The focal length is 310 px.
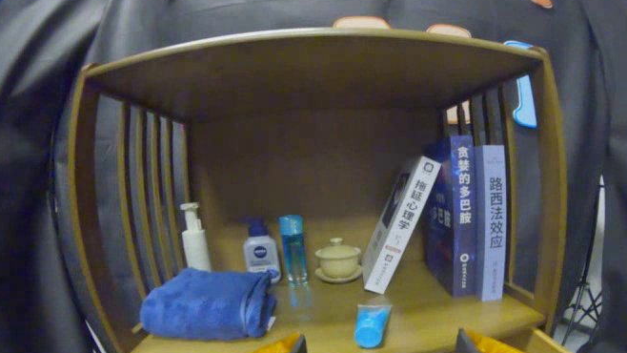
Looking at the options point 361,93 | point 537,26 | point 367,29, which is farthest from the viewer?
point 537,26

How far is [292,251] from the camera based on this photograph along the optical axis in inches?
20.79

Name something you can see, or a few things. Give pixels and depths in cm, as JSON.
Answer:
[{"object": "slim blue bottle", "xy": [293, 248], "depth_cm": 52.8}, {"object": "small blue tube", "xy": [372, 324], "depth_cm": 29.2}, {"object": "white pump bottle", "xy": [194, 238], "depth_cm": 51.2}, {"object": "folded blue towel", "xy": [207, 305], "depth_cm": 33.2}, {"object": "worktop", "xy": [423, 331], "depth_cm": 30.4}, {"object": "saucer", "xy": [339, 278], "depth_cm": 50.6}]

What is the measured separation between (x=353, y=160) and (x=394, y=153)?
8.7cm

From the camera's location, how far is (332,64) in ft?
1.25

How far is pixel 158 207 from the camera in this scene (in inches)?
18.33

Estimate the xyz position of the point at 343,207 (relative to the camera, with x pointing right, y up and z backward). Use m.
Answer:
(0.059, -0.070, -0.617)

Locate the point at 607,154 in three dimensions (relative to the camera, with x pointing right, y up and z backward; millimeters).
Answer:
(1018, 148, -744)

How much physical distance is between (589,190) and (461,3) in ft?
2.59

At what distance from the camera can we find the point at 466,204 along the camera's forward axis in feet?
1.28

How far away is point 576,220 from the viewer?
0.71 m

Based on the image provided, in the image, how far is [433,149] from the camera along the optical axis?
483 mm

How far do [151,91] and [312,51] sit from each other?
0.777ft

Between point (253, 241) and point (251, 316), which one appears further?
point (253, 241)

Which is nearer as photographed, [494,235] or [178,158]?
[494,235]

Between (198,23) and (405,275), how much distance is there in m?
0.83

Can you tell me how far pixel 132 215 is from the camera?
382 millimetres

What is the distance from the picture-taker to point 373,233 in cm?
61.3
